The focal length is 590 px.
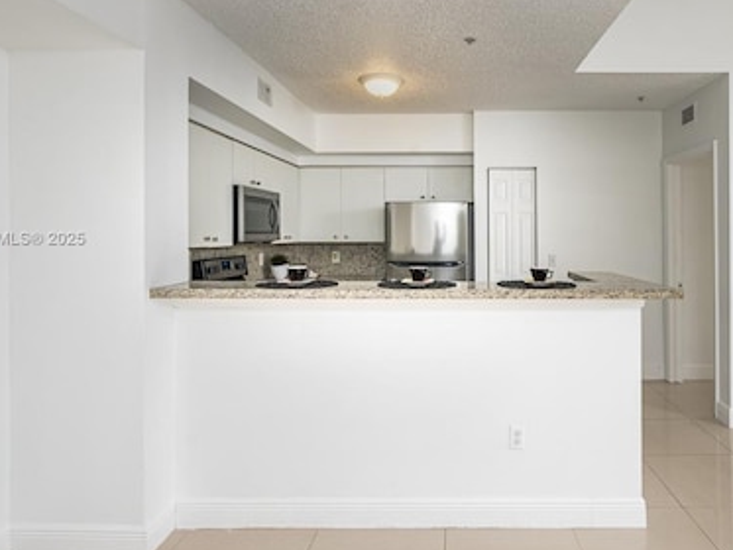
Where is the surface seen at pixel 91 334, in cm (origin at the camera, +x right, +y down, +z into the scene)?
(-107, 23, 257)

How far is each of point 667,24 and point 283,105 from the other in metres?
2.73

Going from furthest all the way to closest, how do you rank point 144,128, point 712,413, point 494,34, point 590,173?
point 590,173 > point 712,413 > point 494,34 > point 144,128

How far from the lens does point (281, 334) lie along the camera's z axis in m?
2.73

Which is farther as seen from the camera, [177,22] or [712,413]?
[712,413]

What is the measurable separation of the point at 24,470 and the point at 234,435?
2.61 feet

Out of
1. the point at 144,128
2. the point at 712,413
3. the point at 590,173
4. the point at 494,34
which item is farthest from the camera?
the point at 590,173

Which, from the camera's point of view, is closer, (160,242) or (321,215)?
(160,242)

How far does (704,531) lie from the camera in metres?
2.42

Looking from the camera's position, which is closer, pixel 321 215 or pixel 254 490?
pixel 254 490

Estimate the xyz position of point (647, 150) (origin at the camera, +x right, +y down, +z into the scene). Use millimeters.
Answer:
(2459, -1090, 4744)

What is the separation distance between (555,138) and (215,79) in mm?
2979

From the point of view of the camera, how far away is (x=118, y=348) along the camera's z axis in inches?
101

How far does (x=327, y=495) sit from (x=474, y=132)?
11.1ft

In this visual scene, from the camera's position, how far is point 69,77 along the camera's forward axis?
2.51 meters

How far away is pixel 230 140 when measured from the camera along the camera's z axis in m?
4.10

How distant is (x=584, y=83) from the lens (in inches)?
155

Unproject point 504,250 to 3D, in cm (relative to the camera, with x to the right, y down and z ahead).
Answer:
(124, -22, 509)

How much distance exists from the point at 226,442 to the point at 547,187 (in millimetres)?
3395

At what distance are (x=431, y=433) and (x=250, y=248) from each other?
10.4ft

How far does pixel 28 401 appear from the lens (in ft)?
8.70

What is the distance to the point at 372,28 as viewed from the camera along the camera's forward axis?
299cm

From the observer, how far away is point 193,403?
2814mm
